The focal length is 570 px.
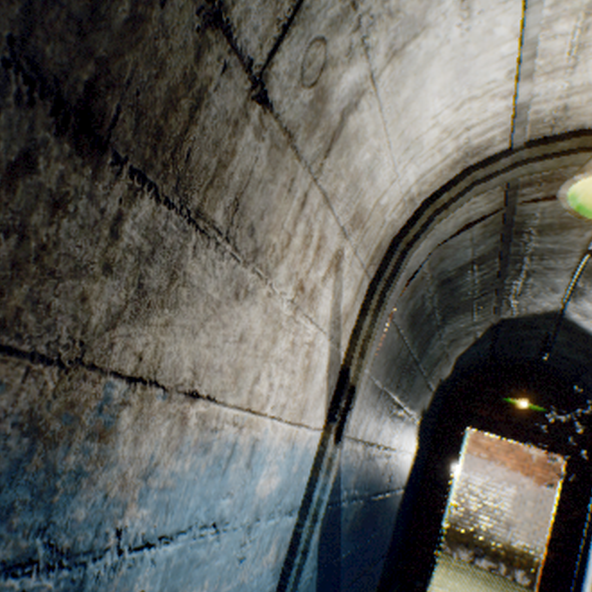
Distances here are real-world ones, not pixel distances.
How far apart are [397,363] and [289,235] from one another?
2.34m

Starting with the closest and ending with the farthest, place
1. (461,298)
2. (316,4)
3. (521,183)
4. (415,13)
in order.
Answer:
(316,4)
(415,13)
(521,183)
(461,298)

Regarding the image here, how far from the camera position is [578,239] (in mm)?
3611

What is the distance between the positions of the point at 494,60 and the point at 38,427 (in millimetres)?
1808

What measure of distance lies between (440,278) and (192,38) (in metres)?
2.95

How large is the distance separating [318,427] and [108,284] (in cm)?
162

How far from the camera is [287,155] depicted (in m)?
1.45

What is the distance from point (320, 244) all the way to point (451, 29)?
0.72m

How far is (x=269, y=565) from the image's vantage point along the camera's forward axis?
2180mm

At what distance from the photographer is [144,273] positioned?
1000 millimetres

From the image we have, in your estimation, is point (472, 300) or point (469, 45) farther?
point (472, 300)

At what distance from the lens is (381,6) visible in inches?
58.4

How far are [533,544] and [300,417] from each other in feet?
36.1

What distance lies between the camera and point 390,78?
1.74 m

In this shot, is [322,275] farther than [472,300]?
No

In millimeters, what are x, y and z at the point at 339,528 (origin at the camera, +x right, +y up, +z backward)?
(214, -1286, -3311)

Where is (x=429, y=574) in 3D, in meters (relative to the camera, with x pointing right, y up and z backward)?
(1.57, -3.44, -7.61)

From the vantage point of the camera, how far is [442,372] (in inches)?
240

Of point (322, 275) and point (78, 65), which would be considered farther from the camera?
point (322, 275)

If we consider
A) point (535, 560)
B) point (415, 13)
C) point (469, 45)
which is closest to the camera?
point (415, 13)

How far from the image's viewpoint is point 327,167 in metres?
1.70

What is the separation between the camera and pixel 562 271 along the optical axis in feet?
13.7

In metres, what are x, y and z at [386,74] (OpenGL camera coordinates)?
(0.24, 0.64, -1.71)
